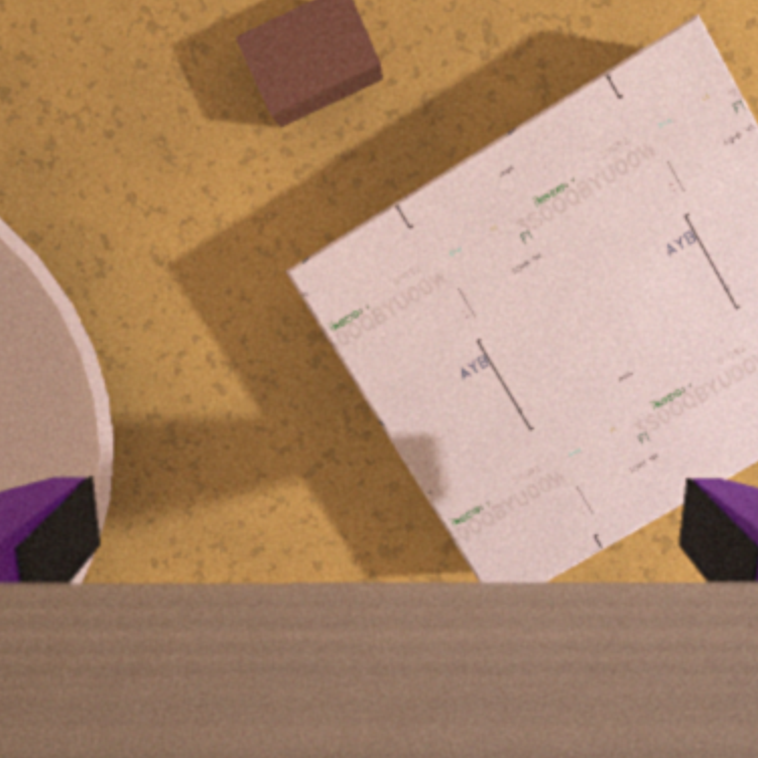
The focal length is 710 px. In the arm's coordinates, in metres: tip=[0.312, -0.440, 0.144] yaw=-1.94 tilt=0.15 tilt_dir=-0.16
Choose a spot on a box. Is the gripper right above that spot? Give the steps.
Box: pixel (595, 315)
Where the gripper would land: (399, 440)
Error right in the image ≈ 0.046 m
Error up in the image ≈ 0.035 m
Image right, in the arm's axes = (cos(yaw), sin(yaw)) = (cos(-1.94), sin(-1.94)) = (-0.361, -0.933)
Image up, in the arm's axes = (-sin(yaw), cos(yaw)) = (0.933, -0.361)
Move = error right × image right + error up × image up = 0.046 × (-0.361, -0.933) + 0.035 × (0.933, -0.361) = (0.016, -0.056) m
Target = tip + move = (0.312, -0.440) + (0.016, -0.056) = (0.328, -0.496) m
Length of the move = √(0.016² + (-0.056)²) = 0.058 m
Lined up (within 0.02 m)? 0.058 ≥ 0.02, so no
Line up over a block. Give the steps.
Block: pixel (311, 57)
Where the gripper would land: (399, 440)
Error right in the image ≈ -0.021 m
Error up in the image ≈ 0.095 m
Image right, in the arm's axes = (cos(yaw), sin(yaw)) = (cos(-1.94), sin(-1.94)) = (-0.361, -0.933)
Image up, in the arm's axes = (-sin(yaw), cos(yaw)) = (0.933, -0.361)
Move = error right × image right + error up × image up = -0.021 × (-0.361, -0.933) + 0.095 × (0.933, -0.361) = (0.096, -0.015) m
Target = tip + move = (0.312, -0.440) + (0.096, -0.015) = (0.408, -0.455) m
Length of the move = √(0.096² + (-0.015)²) = 0.097 m
Lined up already (within 0.02 m)? 0.097 ≥ 0.02, so no
